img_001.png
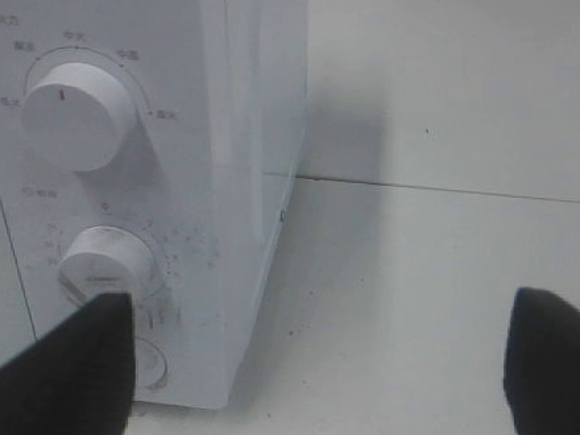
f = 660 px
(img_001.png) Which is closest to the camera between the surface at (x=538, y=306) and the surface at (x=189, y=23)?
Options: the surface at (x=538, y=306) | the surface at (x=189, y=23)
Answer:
the surface at (x=538, y=306)
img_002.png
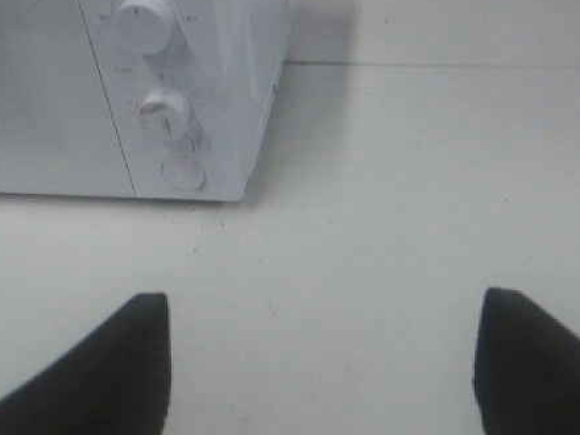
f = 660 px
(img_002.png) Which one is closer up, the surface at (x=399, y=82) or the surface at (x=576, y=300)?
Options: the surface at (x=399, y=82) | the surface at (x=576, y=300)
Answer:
the surface at (x=576, y=300)
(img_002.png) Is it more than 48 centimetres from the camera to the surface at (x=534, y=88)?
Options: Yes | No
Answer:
Yes
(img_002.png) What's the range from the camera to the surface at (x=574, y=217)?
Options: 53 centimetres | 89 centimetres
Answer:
53 centimetres
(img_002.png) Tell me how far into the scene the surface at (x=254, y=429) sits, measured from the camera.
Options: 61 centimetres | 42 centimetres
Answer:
42 centimetres
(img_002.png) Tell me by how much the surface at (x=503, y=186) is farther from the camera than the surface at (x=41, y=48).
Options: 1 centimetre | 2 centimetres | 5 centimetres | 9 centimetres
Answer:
9 centimetres
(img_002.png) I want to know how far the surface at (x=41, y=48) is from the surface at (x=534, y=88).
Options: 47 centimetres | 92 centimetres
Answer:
47 centimetres
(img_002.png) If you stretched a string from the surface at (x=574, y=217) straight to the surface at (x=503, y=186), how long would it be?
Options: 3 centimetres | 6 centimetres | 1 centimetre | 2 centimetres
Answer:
6 centimetres
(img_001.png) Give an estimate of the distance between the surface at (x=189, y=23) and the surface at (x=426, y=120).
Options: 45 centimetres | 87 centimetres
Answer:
45 centimetres
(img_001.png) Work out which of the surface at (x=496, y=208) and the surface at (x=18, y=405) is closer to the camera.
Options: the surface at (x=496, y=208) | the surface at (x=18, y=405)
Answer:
the surface at (x=18, y=405)
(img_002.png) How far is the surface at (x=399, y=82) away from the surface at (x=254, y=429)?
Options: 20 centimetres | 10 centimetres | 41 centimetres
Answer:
41 centimetres
